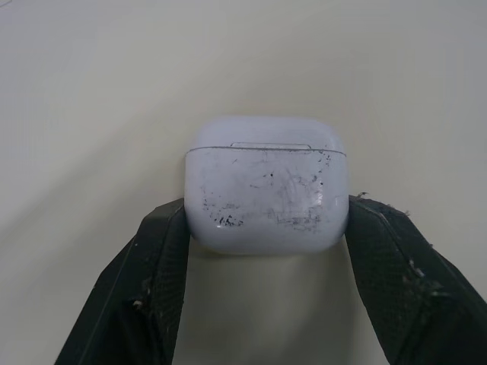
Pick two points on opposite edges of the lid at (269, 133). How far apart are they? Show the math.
Actual span ≈ 4.2 cm
Opposite edges: (200, 132), (337, 135)
Span in pixels = √((337 - 200)² + (135 - 132)²) = 137 px
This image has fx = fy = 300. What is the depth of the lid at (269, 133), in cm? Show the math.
Distance from the camera = focal length · actual span / span in pixels = 300 · 4.2 / 137 = 9.2 cm
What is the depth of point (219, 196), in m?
0.083
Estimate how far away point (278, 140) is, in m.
0.088
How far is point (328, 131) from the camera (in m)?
0.092
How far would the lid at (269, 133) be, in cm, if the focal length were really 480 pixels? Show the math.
Distance from the camera = focal length · actual span / span in pixels = 480 · 4.2 / 137 = 14.7 cm
